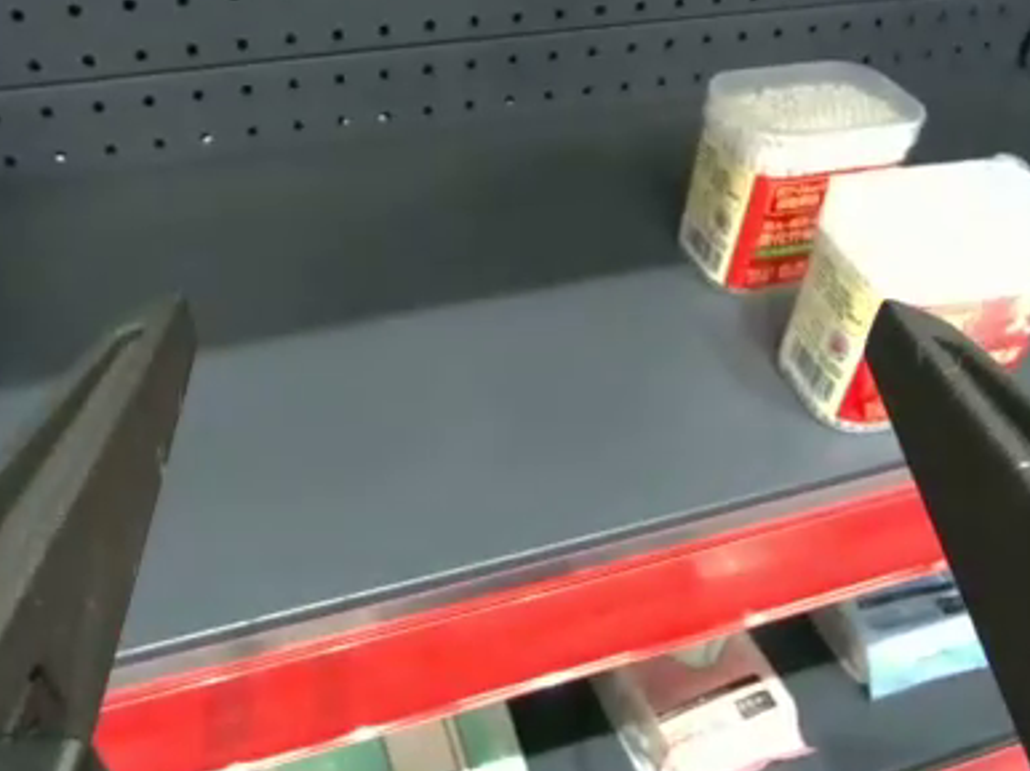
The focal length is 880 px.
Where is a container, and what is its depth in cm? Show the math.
Position in the image: (812, 121)
Edges: (691, 255), (854, 65)
Span in pixels = sqrt((854 - 691)^2 + (255 - 65)^2) = 250 px
Real span: about 10.9 cm
Distance = focal length * real span / span in pixels = 880 * 10.9 / 250 = 38.4 cm
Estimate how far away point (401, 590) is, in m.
0.28
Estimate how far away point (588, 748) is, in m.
0.63
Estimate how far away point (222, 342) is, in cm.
36.0
